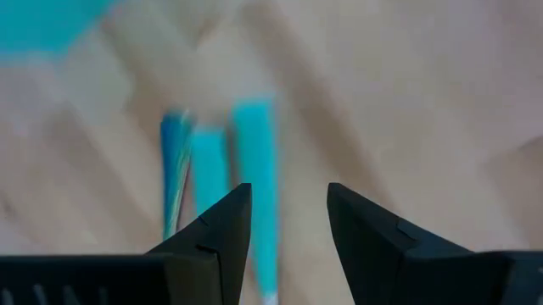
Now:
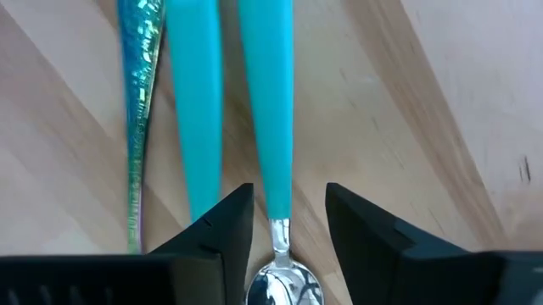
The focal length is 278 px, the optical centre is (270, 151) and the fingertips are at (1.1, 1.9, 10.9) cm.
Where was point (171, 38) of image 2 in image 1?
[194, 170]
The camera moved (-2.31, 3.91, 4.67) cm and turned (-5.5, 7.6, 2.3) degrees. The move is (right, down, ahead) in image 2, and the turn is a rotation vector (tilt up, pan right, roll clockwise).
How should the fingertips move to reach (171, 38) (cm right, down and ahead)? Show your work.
In image 1: (194, 170)
Lens distortion: small
Without the rotation = (194, 170) rotated by (5.5, -7.6, -2.3) degrees = (153, 147)
Parallax in y = 147 - 38 = 109 px
Pixels from centre = 147 - 151 = -4 px
Depth = (focal length * move down - pixels from centre * move ahead) / parallax = (278 * 3.91 - (-4) * 4.67) / 109 = (1086.98 - (-18.68)) / 109 = 1105.66 / 109 = 10.1 cm
Right of the camera = (x - centre x) * depth / focal length = (171 - 270) * 10.1 / 278 = -3.6 cm
Down from the camera = (y - centre y) * depth / focal length = (38 - 151) * 10.1 / 278 = -4.1 cm
Offset = (right, down, depth) - fingertips = (-3.6, -4.1, 10.1) - (1.1, 1.9, 10.9) = (-4.7, -6.0, -0.8) cm
Would closing now pinch that exact spot? no
